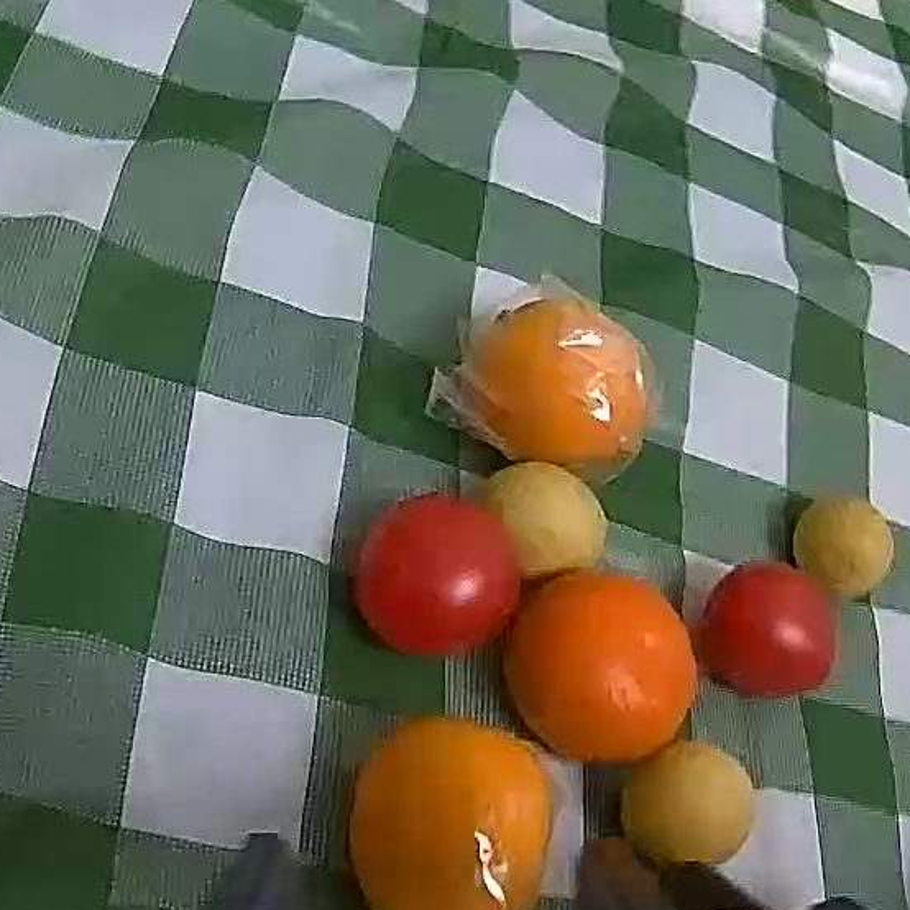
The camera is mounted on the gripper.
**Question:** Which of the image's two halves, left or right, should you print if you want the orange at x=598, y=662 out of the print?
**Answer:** Left

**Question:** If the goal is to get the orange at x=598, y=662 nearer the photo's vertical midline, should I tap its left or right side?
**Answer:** Right

